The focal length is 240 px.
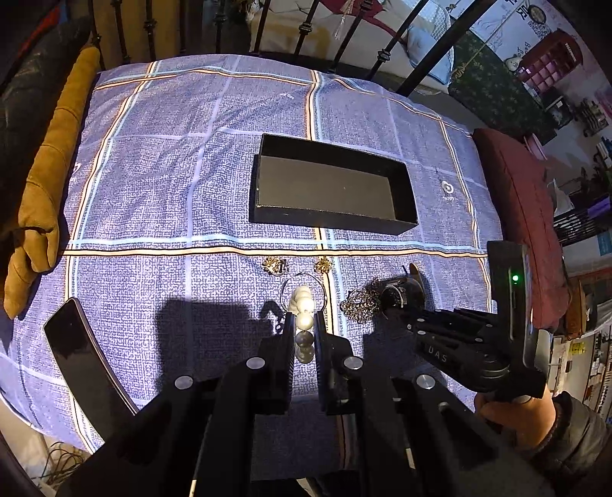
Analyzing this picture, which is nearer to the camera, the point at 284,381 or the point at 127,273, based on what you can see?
the point at 284,381

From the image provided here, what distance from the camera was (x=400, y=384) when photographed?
0.07 meters

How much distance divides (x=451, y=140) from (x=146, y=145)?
58.1cm

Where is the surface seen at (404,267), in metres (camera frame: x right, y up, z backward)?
(0.134, -0.014, -0.296)

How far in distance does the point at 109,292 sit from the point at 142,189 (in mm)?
123

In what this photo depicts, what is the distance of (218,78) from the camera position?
0.940ft

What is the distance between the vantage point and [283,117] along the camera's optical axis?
0.31 metres

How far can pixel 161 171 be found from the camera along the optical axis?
0.764 ft

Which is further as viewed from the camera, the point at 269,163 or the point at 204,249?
the point at 269,163

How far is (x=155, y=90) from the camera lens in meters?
0.25

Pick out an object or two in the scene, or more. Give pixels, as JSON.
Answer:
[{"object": "black phone", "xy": [84, 359]}, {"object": "pearl bracelet", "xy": [303, 305]}, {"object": "brown cushion", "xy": [49, 184]}]

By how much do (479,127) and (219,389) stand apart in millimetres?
2693

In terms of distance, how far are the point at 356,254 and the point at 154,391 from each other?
27.7 centimetres

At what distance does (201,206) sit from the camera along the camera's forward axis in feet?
0.76

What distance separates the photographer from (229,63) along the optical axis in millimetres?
299

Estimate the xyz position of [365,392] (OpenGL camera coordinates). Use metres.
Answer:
(0.020, -0.044, -0.066)

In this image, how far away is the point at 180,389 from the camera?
0.205 feet

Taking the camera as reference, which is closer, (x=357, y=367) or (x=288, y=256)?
(x=357, y=367)
